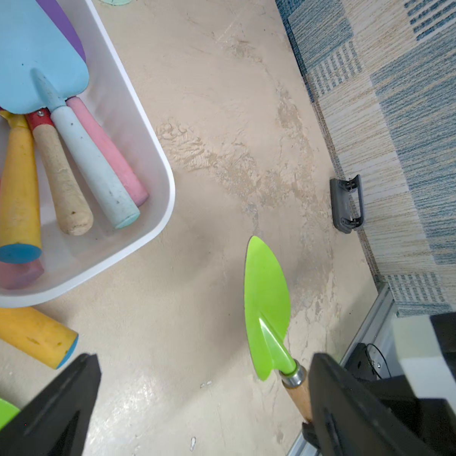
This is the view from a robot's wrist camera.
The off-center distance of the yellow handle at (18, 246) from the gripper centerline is 11.6cm to the left.
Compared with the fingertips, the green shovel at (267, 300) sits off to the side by 5.2cm to the right.
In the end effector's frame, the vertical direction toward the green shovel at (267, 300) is down.
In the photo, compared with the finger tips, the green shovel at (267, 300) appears higher.
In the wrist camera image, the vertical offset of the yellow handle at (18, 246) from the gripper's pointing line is 0.3cm up.
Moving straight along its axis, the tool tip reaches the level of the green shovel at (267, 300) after 10.2cm.
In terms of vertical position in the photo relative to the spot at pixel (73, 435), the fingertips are further up.
